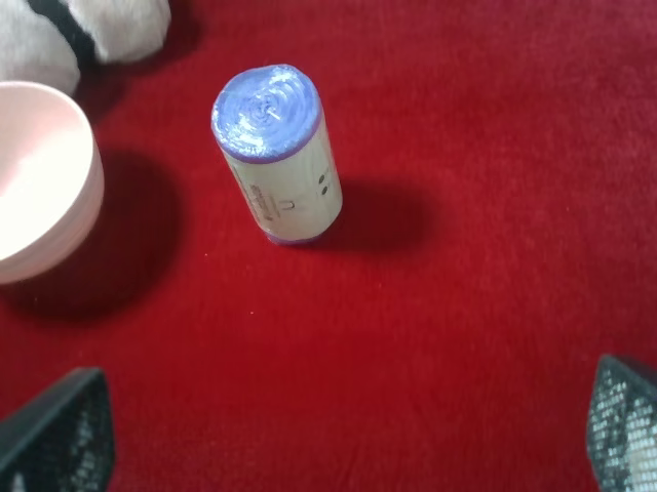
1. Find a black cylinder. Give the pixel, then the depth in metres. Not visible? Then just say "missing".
missing
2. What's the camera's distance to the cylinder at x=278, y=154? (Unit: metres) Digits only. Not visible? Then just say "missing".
0.340
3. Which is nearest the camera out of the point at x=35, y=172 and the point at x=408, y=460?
point at x=408, y=460
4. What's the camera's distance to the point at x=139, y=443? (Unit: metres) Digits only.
0.393
